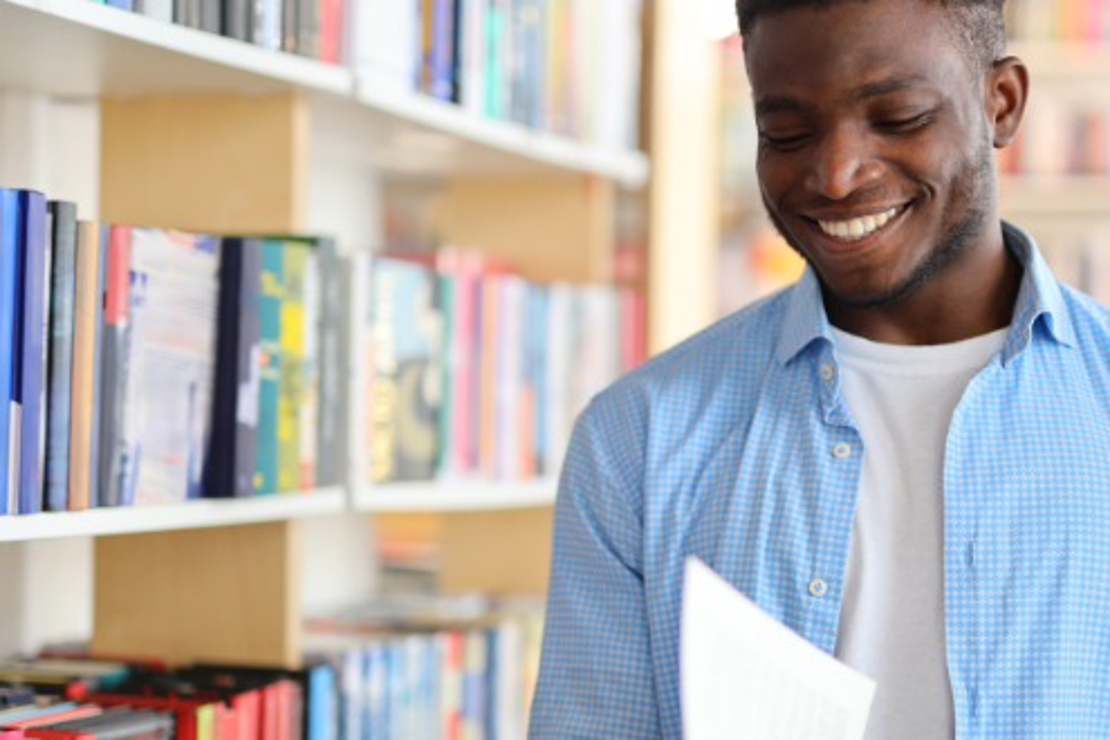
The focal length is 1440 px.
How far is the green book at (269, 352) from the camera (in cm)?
154.1
